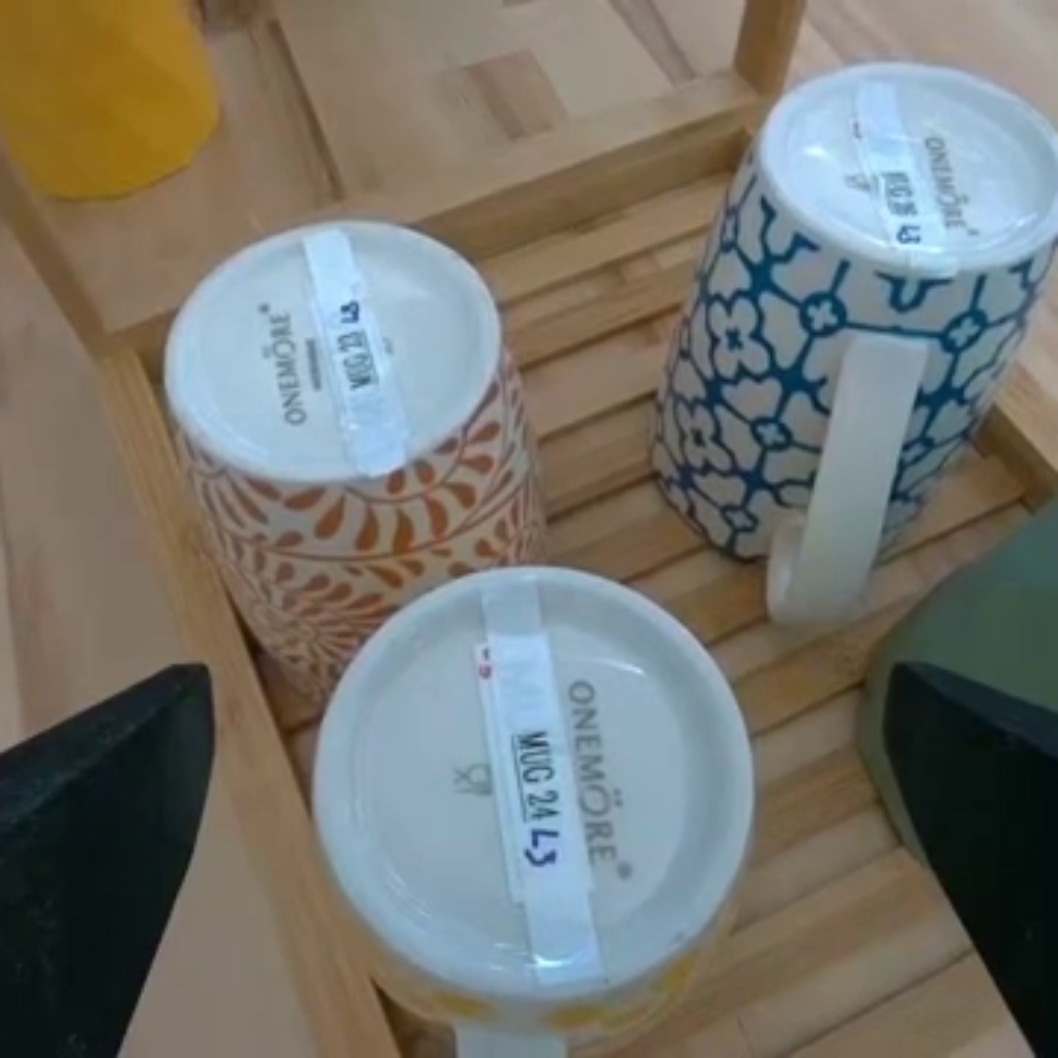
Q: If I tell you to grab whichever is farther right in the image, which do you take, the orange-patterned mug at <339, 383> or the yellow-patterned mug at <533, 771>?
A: the yellow-patterned mug
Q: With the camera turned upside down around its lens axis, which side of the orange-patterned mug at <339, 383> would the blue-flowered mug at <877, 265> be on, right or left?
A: left
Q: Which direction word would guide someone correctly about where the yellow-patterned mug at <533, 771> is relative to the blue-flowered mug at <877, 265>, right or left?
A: left
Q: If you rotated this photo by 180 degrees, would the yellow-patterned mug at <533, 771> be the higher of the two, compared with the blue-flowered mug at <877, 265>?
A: yes
